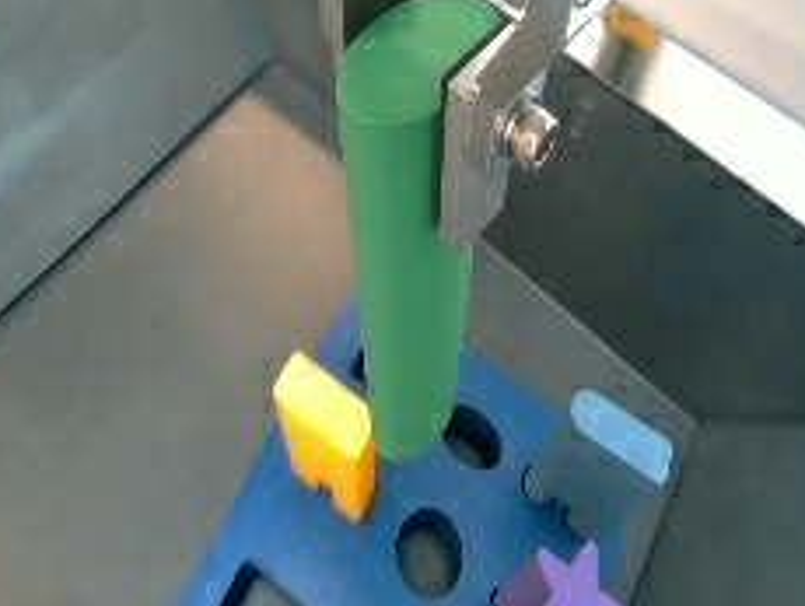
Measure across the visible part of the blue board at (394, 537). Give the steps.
Physical span ~ 23.3 cm
Edge pixels: (215, 537), (572, 537)
Apparent span = 572 - 215 = 357 px
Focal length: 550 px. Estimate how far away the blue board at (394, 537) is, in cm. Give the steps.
Distance = focal length * physical span / apparent span = 550 * 23.3 / 357 = 35.9 cm
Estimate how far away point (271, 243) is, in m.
0.50
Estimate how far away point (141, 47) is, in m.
0.52
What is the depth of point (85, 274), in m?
0.48
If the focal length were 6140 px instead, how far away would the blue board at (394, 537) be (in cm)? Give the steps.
Distance = focal length * physical span / apparent span = 6140 * 23.3 / 357 = 400.7 cm
